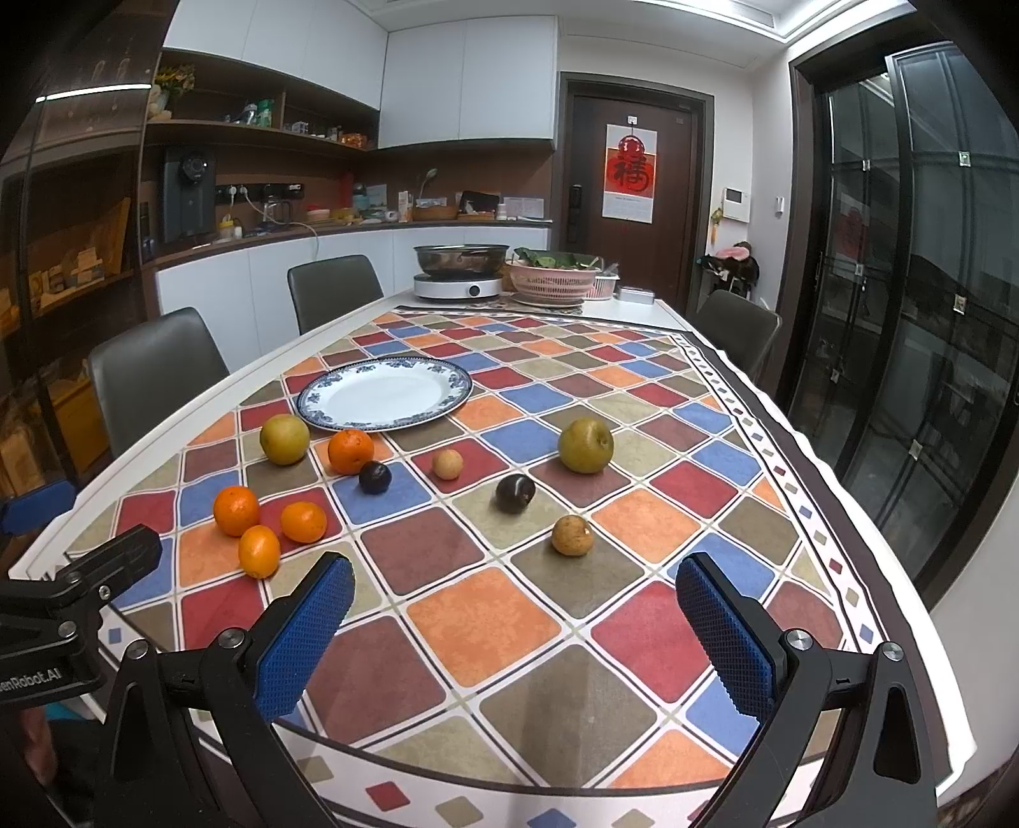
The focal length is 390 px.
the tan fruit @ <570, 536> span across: 27 mm
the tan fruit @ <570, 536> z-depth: 249 mm
